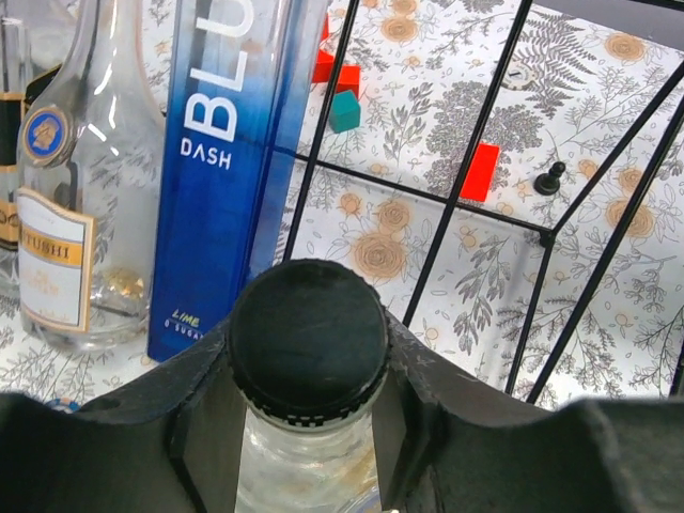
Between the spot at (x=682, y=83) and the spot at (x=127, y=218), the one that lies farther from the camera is the spot at (x=682, y=83).
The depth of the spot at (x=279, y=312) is 0.086 metres.
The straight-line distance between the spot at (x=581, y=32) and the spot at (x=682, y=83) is 0.112 metres.
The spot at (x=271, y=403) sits 0.080 metres from the camera.
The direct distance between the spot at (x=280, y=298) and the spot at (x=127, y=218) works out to 0.220 metres.
